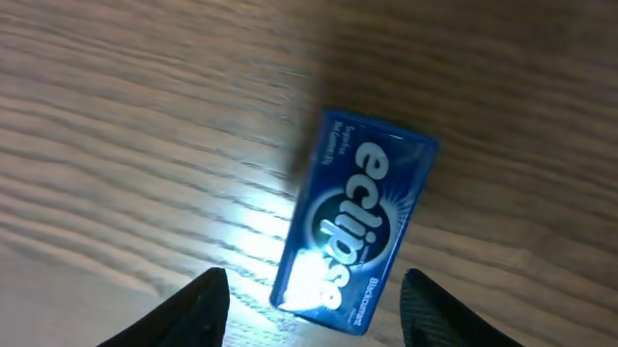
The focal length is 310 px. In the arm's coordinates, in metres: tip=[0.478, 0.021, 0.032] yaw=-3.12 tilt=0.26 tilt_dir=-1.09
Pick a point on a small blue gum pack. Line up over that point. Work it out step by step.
Small blue gum pack: at (357, 222)
Going straight down, the gripper lands at: (314, 258)
Error right in the picture ~ 0.014 m
Error up in the picture ~ 0.015 m
Picture right, in the arm's axes = (cos(yaw), sin(yaw)) = (cos(-3.12), sin(-3.12)) = (-1.000, -0.022)
Picture up, in the arm's axes = (-sin(yaw), cos(yaw)) = (0.022, -1.000)
Move = error right * picture right + error up * picture up = 0.014 * (-1.000, -0.022) + 0.015 * (0.022, -1.000) = (-0.014, -0.015) m
New position = tip + move = (0.478, 0.021) + (-0.014, -0.015) = (0.464, 0.006) m
Length of the move = sqrt((-0.014)**2 + (-0.015)**2) = 0.021 m
Lined up already (within 0.02 m)? 0.021 >= 0.02, so no
